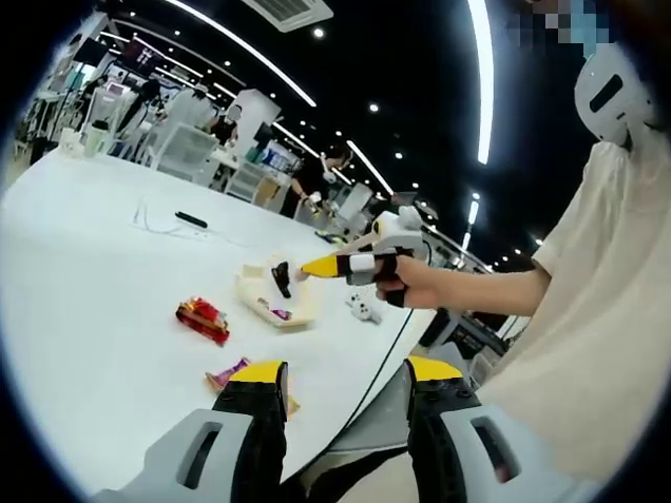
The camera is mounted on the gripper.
what depth is the red snack packet near <202, 317> at roughly 11.3in
In the actual world, the cream tray near <252, 296> is how far from the red snack packet near <202, 317>? roughly 7.3in
Is it the surface at <358, 186> or the cream tray near <252, 296> that's closer to the camera? the cream tray near <252, 296>
As seen in the photo, which lies farther from the camera: the surface at <487, 308> or the surface at <214, 292>? the surface at <214, 292>
